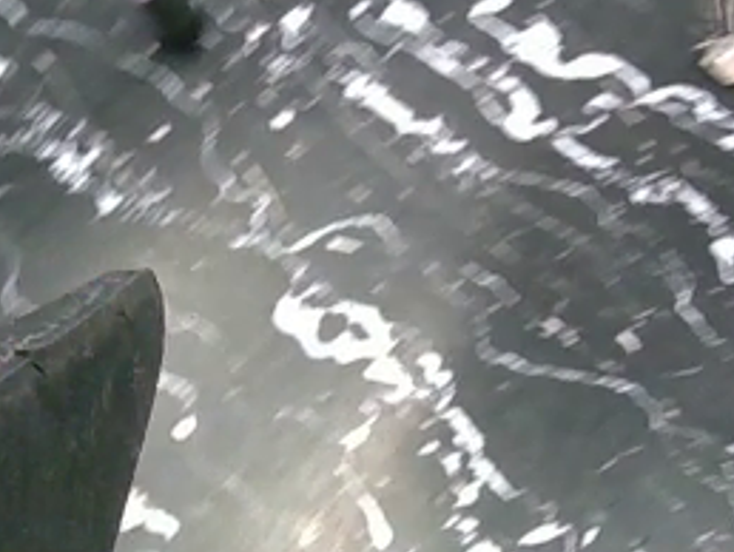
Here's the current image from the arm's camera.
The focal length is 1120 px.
Depth estimate for the point at column 396, row 442, please.
a) 396 millimetres
b) 653 millimetres
c) 1077 millimetres
d) 1777 millimetres
-> a
Please tell me the depth of the point at column 704, row 297 as seen from the camera.
a) 233 millimetres
b) 431 millimetres
-> b
Judging from the image, how far is the point at column 667, row 325 from the point at column 704, row 297?
a) 10 millimetres
b) 21 millimetres
-> b
Tell me the distance from the viewpoint to the point at column 177, row 487.
a) 98 millimetres
b) 385 millimetres
c) 194 millimetres
d) 49 millimetres
-> b
which of the point at column 667, row 325 and the point at column 448, row 41 does the camera see from farther away
a) the point at column 448, row 41
b) the point at column 667, row 325
-> a
